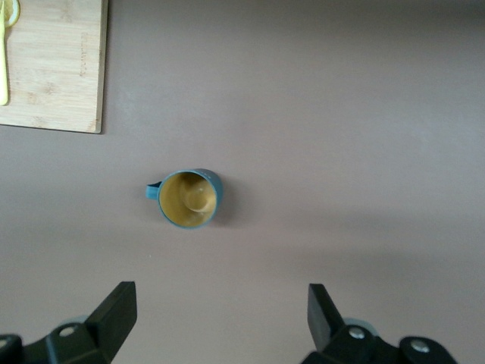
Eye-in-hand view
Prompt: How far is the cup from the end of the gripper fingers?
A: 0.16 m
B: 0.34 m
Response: B

